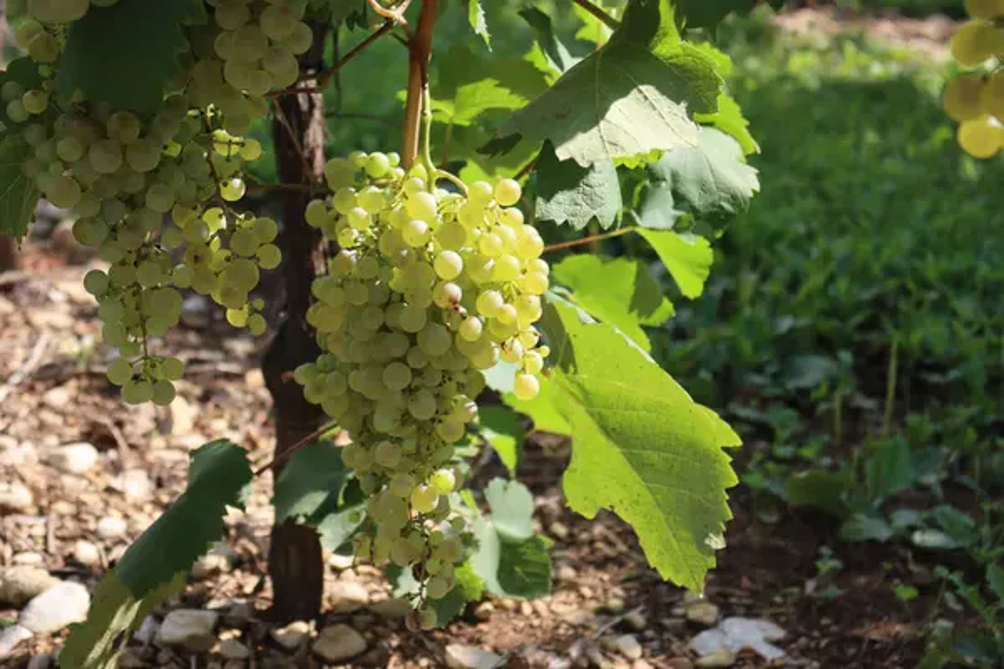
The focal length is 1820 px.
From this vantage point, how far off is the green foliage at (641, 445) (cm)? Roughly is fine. 98 centimetres
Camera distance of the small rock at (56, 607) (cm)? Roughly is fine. 124 centimetres
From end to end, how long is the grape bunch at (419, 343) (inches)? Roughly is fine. 9 inches
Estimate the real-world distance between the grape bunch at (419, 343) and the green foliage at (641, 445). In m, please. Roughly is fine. 0.15 metres
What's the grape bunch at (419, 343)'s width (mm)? 113 millimetres
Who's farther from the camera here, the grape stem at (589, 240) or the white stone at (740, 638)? The white stone
